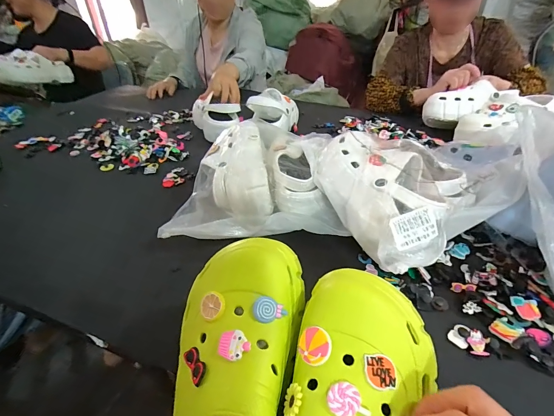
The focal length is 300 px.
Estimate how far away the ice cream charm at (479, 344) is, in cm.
33.7
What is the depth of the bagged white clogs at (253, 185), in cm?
55.5
